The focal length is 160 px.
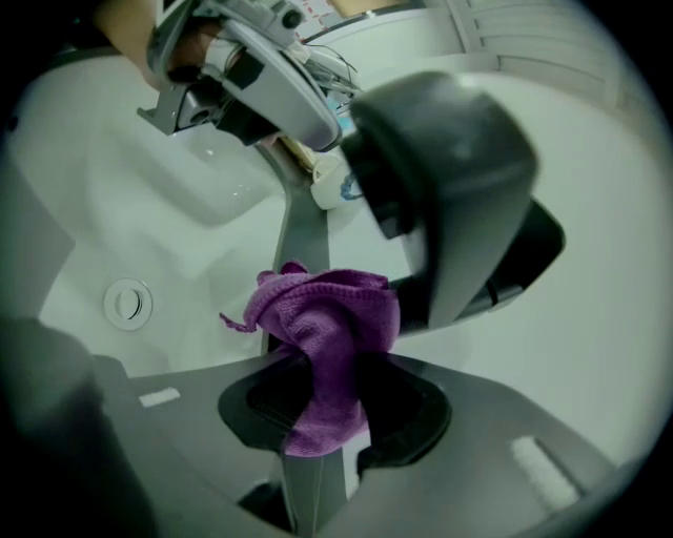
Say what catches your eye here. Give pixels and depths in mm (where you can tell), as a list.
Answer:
- purple cloth (326, 331): 79 mm
- drain (127, 302)
- dark faucet (451, 188)

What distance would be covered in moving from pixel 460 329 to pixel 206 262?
0.29 meters

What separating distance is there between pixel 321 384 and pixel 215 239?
215 millimetres

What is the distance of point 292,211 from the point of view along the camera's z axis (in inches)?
8.28

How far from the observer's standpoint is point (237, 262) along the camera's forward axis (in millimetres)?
169

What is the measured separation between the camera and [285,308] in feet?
0.27

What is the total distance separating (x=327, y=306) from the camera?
0.09 m

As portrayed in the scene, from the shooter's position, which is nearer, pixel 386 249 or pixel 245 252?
pixel 245 252

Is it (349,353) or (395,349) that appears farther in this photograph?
(395,349)

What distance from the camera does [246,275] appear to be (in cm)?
15.8

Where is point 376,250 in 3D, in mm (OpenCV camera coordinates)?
(58, -26, 228)

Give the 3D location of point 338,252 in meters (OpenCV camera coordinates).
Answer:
(0.001, -0.026, 0.263)

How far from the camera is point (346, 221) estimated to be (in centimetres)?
29.1

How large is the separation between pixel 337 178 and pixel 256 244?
18.0 centimetres

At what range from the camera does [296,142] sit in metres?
0.24

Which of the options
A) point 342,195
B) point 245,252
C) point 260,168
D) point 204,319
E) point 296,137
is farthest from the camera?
point 342,195

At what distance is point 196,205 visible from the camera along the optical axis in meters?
0.17

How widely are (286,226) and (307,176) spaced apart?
17.0 centimetres
